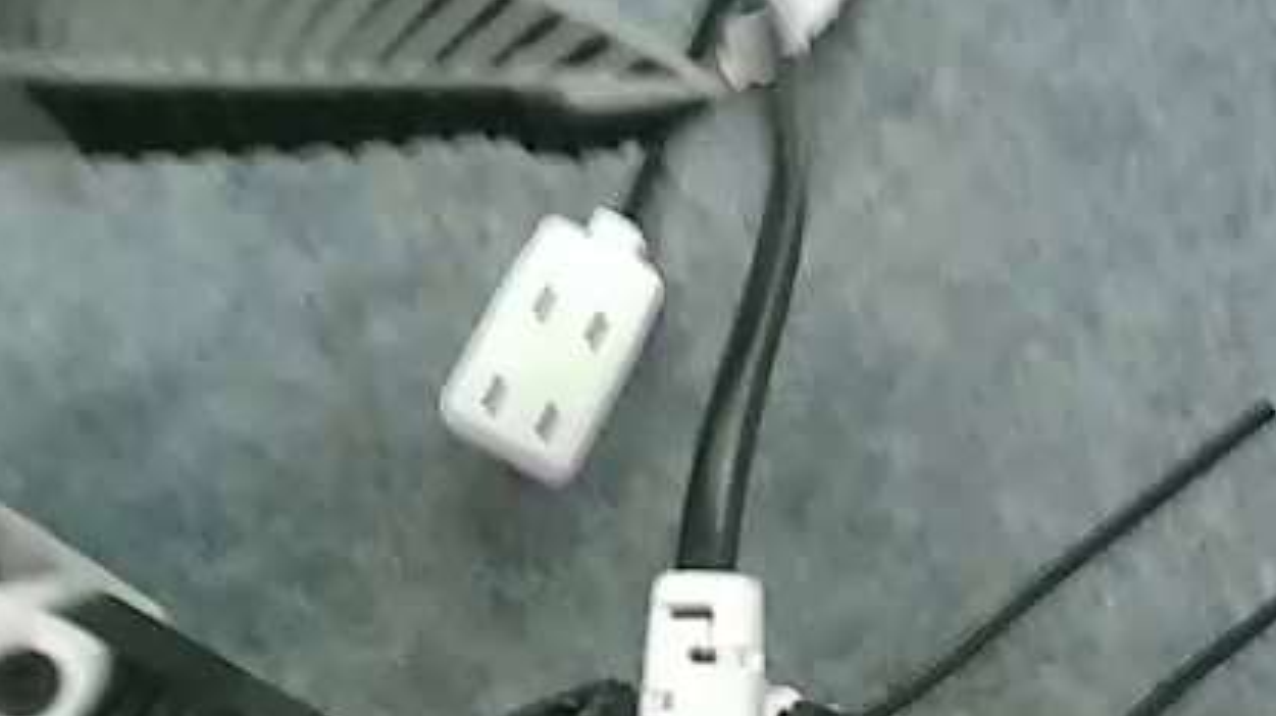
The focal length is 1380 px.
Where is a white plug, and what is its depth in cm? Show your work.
Location: (543, 368)
Opposite edges: (498, 455), (624, 217)
Apparent span = sqrt((624 - 498)**2 + (455 - 217)**2) = 269 px
Physical span ~ 5.9 cm
Distance = focal length * physical span / apparent span = 1380 * 5.9 / 269 = 30.3 cm
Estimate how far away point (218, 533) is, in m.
0.288
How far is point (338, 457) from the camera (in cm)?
29.4
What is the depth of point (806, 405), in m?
0.306
